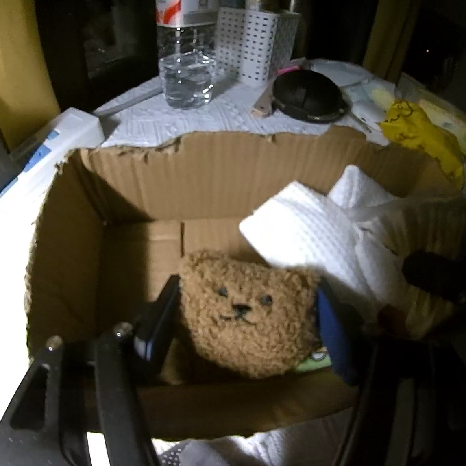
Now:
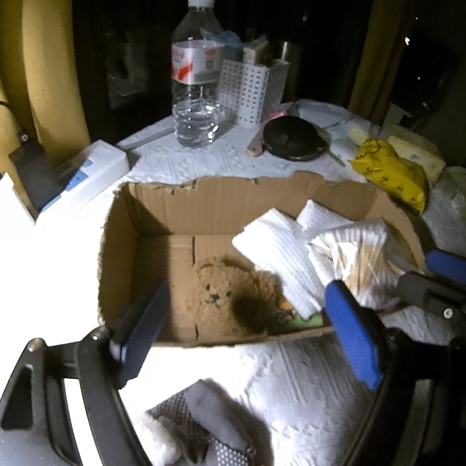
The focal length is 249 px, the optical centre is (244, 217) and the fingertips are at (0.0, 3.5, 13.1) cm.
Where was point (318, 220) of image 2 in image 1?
[363, 193]
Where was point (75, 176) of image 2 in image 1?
[37, 152]
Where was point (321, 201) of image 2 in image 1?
[363, 170]
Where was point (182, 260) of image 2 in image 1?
[167, 258]
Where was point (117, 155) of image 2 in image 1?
[88, 122]
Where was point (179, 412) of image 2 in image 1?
out of view
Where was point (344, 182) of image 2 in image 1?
[391, 146]
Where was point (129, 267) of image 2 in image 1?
[90, 272]
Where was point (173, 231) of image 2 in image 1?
[154, 216]
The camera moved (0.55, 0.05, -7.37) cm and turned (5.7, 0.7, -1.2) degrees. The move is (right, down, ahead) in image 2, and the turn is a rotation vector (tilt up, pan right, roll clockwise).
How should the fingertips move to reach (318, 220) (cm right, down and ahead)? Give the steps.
Match in image 1: (363, 193)
Lens distortion: too large to triangulate
Depth by eye ~ 22.2 cm
Right of the camera ~ 6.8 cm
Down from the camera ~ 0.2 cm
Offset = (right, down, depth) - fingertips = (6.8, 0.2, 22.2) - (0.0, 3.5, 13.1) = (6.8, -3.3, 9.1) cm
Between the fingers? no
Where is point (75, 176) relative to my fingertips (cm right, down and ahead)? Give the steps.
Match in image 1: (37, 152)
Lens distortion: too large to triangulate
Depth by eye ~ 24.4 cm
Right of the camera ~ -20.2 cm
Down from the camera ~ -5.0 cm
Offset = (right, down, depth) - fingertips = (-20.2, -5.0, 24.4) - (0.0, 3.5, 13.1) = (-20.2, -8.5, 11.3) cm
Between the fingers? no
